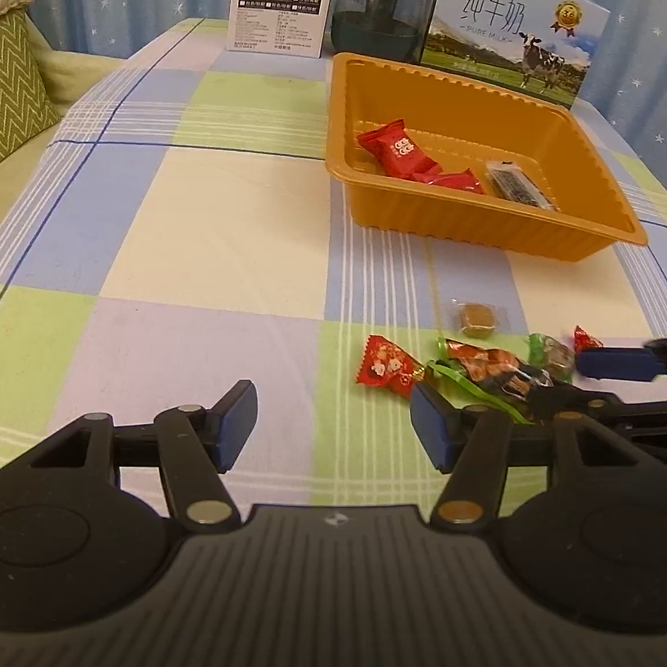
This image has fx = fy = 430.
Q: To end up at the orange tray located at (565, 249), does the dark kettle have to move farther from the camera or closer to it?
A: closer
Q: Can you tell whether the milk carton located at (513, 42) is farther from the camera or closer to it than the orange tray located at (565, 249)?
A: farther
Q: Considering only width, is the red candy located at (384, 367) too wide to pass between fingers opened to 20 millimetres? Write 1 for yes and 0 for no.
A: 1
Q: Which direction, right or left, gets the dark bar over to the red candy located at (384, 367)?
A: left
Q: Using the long green-edged packet as the anchor, which vertical direction in the image is the dark bar? Answer up or down.
A: up
Q: To put the dark kettle at the orange tray located at (565, 249), which way in the frame must it move? Answer with up or down.
A: down
Q: quick depth q: does the dark kettle need to go farther from the cam or closer to the cam to get to the brown candy located at (475, 318)?
A: closer
